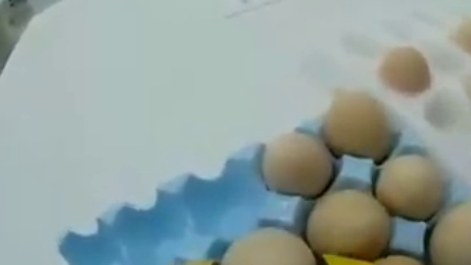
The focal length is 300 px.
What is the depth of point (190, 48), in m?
0.35
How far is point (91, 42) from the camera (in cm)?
42.2
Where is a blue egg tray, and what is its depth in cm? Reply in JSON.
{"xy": [194, 218], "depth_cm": 16.5}
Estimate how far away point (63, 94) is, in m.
0.33
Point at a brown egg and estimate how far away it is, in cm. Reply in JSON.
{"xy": [298, 162], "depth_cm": 15.7}
